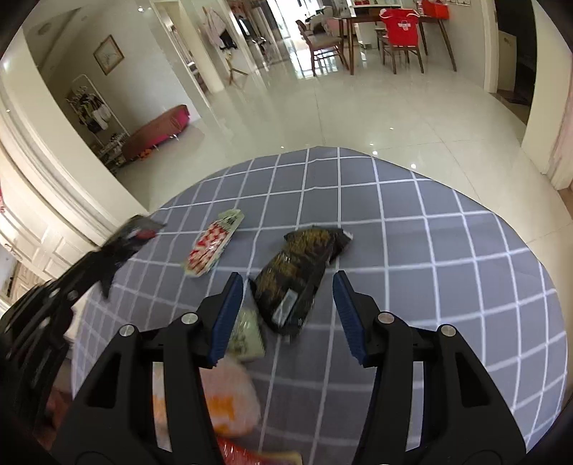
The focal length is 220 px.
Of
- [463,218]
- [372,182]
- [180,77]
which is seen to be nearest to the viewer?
[463,218]

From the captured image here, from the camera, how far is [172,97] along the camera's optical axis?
2.27m

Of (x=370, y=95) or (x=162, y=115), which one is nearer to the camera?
(x=370, y=95)

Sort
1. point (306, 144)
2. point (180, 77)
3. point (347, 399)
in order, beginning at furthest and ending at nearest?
1. point (180, 77)
2. point (306, 144)
3. point (347, 399)

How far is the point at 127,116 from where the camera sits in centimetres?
234.0

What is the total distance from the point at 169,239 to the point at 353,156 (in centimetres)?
18.7

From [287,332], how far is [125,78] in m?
3.50

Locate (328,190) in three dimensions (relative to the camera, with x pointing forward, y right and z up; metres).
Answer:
(0.162, 0.031, 0.028)

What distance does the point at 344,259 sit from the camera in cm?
12.9

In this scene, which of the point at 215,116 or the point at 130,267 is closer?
the point at 130,267

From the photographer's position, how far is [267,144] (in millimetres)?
1596

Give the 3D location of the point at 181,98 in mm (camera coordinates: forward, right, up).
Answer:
(2301, -1396, 1702)

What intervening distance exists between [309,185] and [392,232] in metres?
0.08

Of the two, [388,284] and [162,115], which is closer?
[388,284]

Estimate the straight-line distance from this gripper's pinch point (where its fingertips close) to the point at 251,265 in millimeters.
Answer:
33

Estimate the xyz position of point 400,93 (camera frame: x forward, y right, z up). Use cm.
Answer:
(161.2, 108.1, 127.8)

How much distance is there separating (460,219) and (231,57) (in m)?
4.13

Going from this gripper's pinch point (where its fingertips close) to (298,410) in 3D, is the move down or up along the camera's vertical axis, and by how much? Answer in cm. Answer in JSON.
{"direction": "down", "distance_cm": 6.0}

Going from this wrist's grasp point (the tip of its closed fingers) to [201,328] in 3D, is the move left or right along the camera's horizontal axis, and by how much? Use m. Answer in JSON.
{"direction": "left", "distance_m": 0.034}

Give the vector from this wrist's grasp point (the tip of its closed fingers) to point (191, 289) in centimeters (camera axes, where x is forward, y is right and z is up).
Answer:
(2.3, -7.4, -1.1)

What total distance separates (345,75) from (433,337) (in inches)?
114.42

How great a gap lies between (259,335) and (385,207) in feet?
0.37

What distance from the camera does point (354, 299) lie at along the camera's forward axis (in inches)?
3.42

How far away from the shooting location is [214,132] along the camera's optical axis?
211.1cm

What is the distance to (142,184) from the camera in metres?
2.00

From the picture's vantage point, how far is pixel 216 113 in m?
2.52

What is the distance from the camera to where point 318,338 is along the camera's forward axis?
10.7 centimetres
